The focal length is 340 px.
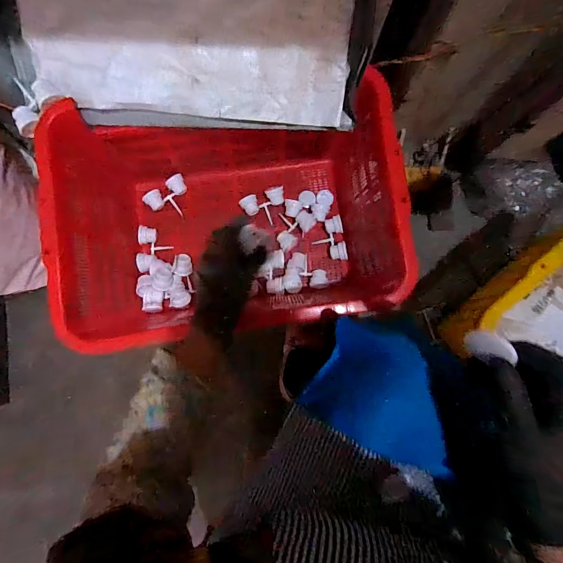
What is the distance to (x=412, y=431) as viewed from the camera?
0.408 m

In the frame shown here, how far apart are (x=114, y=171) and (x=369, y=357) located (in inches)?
26.21

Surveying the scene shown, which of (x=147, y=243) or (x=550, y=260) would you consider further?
(x=147, y=243)

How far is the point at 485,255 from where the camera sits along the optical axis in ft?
2.868

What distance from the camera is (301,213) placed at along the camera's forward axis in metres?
0.850

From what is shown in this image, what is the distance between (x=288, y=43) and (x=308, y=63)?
0.157 ft

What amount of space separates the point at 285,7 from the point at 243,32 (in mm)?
79

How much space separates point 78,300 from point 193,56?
486 mm

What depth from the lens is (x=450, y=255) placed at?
3.066 ft

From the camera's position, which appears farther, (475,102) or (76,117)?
(475,102)

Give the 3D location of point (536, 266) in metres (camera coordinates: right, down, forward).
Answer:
(0.452, -0.027, 0.602)

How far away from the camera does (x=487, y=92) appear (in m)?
0.698

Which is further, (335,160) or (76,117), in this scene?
(335,160)

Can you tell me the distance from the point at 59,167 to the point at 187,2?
0.362 metres

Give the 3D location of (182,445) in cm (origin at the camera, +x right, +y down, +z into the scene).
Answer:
(-10.5, 17.5, 36.3)

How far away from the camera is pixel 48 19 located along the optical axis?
1.862 feet

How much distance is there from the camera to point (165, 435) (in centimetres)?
35.7

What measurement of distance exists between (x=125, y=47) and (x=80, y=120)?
15.9 centimetres

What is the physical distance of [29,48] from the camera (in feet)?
1.909

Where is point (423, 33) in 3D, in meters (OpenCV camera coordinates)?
(0.264, -0.461, 0.631)

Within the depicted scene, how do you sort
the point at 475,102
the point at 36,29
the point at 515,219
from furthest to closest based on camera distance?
the point at 515,219
the point at 475,102
the point at 36,29

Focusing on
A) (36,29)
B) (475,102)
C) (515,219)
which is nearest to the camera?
(36,29)

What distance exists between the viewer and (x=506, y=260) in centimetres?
84.0
